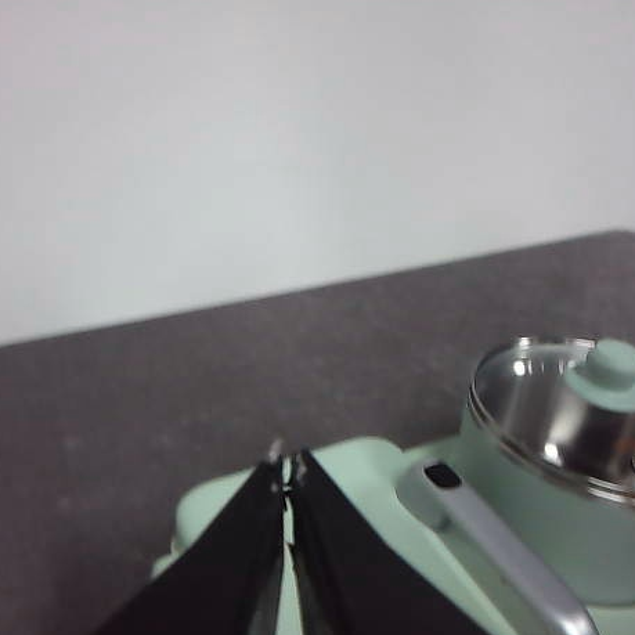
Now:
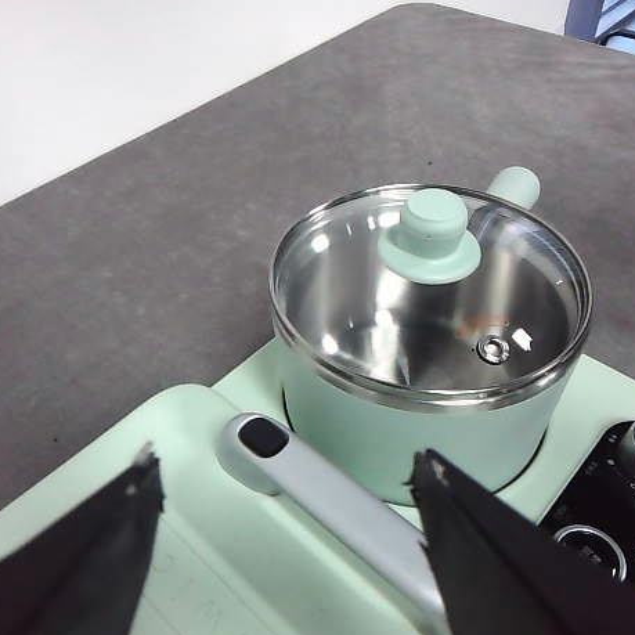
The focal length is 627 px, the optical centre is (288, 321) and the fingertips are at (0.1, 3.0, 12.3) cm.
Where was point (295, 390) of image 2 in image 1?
[469, 468]
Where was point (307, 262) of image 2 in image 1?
[506, 375]
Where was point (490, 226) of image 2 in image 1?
out of view
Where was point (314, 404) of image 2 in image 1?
[486, 480]
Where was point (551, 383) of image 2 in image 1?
out of view
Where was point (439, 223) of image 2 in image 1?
[619, 363]
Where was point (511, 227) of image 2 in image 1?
out of view
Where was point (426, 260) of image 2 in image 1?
[603, 390]
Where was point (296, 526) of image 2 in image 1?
[453, 561]
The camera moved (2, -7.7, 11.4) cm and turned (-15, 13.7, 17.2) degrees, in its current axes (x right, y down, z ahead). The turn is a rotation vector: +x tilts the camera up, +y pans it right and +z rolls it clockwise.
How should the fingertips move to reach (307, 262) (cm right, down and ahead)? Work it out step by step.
Match in image 1: (506, 375)
Lens distortion: small
With the camera's turn undone = (506, 375) rotated by (15, -13.7, -17.2) degrees = (334, 169)
Shift in y = 169 - 262 = -93 px
Pixels from centre = 169 - 321 = -152 px
Depth = (focal length * move down - pixels from centre * move ahead) / shift = (627 * (-7.7) - (-152) * 11.4) / (-93) = (-4827.9 - (-1732.8)) / (-93) = -3095.1 / (-93) = 33.3 cm
Right of the camera = (x - centre x) * depth / focal length = (307 - 288) * 33.3 / 627 = 1.0 cm
Down from the camera = (y - centre y) * depth / focal length = (262 - 321) * 33.3 / 627 = -3.1 cm
Offset = (right, down, depth) - fingertips = (1.0, -3.1, 33.3) - (0.1, 3.0, 12.3) = (0.9, -6.1, 21.0) cm
If I closed now, would that point be between the fingertips? no
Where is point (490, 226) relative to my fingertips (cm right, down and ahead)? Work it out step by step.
Match in image 1: out of view, so can't triangulate
Depth ~ 34.5 cm
Right of the camera = (x - centre x) * depth / focal length = (490 - 288) * 34.5 / 627 = 11.1 cm
Down from the camera = (y - centre y) * depth / focal length = (226 - 321) * 34.5 / 627 = -5.2 cm
Offset = (right, down, depth) - fingertips = (11.1, -5.2, 34.5) - (0.1, 3.0, 12.3) = (11.0, -8.2, 22.2) cm
If I closed now, would that point be between the fingertips? no
